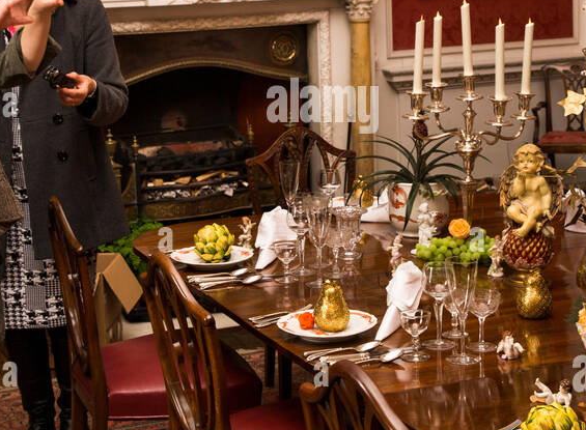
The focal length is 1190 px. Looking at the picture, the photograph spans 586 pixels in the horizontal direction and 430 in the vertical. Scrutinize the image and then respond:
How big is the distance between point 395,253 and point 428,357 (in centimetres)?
73

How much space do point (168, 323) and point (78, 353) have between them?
0.76 m

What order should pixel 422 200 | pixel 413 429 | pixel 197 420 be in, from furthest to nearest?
pixel 422 200 > pixel 197 420 > pixel 413 429

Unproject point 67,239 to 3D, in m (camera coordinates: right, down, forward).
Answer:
(-0.62, 0.07, 3.32)

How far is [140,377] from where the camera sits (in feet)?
11.7

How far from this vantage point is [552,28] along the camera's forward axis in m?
7.51

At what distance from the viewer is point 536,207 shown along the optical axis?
3107 mm

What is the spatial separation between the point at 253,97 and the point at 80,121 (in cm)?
332

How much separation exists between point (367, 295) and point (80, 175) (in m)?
1.15

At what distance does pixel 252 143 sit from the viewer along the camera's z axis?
701cm

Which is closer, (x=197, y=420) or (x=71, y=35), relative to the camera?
(x=197, y=420)

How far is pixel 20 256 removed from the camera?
3.87 metres

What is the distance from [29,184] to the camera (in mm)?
3843

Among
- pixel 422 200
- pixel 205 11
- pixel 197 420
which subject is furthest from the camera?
pixel 205 11

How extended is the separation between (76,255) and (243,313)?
50 cm

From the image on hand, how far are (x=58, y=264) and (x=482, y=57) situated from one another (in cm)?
428

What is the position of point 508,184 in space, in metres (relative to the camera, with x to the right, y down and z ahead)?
(0.58, -0.08, 3.18)

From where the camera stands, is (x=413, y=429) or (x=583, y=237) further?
(x=583, y=237)

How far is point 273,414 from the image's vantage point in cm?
323

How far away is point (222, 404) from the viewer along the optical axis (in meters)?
2.77

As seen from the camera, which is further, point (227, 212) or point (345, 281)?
point (227, 212)

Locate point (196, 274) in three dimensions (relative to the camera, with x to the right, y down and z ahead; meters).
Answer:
(-0.29, 0.18, 3.62)

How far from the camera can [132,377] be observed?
11.8ft
